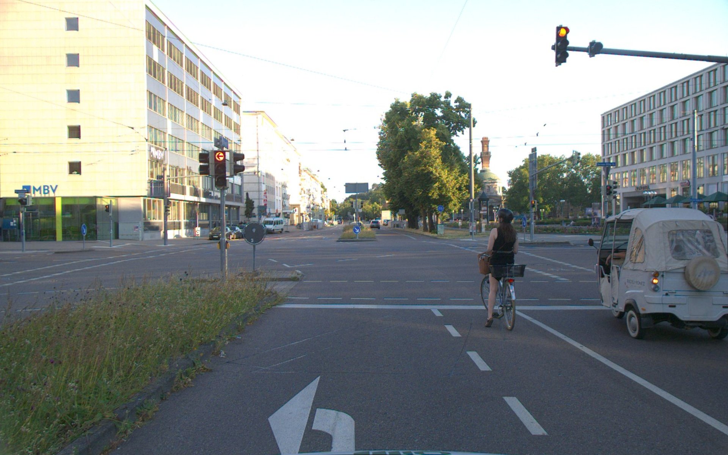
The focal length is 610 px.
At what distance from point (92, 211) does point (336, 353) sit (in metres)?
59.8

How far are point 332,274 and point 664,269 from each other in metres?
12.0

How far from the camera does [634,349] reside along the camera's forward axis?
7.71 meters

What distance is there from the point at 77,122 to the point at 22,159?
6.27 meters

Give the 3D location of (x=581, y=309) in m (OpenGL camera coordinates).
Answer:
(3.92, -1.51, -11.33)

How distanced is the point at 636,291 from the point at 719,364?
1.80m

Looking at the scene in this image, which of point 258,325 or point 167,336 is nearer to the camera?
point 167,336

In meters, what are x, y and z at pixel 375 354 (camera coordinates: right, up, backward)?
(0.07, -1.46, -7.20)

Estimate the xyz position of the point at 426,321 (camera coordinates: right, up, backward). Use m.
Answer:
(0.91, -1.50, -9.90)

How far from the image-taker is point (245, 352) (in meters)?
7.21

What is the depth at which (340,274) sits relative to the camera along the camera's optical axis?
18.9 m

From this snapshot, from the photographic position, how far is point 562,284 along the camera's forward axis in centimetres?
1607

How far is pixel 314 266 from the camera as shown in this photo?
2183 centimetres

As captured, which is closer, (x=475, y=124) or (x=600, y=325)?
(x=600, y=325)

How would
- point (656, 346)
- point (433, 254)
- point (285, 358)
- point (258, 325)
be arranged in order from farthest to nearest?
1. point (433, 254)
2. point (258, 325)
3. point (656, 346)
4. point (285, 358)

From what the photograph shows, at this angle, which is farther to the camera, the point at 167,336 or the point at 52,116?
the point at 52,116

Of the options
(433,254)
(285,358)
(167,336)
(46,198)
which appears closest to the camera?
(167,336)

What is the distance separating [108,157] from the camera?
5934 cm

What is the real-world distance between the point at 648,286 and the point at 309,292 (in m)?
7.73

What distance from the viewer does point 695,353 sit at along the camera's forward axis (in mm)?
7435

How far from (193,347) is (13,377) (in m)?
1.97

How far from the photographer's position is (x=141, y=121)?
59.4 m

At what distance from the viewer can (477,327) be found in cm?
919
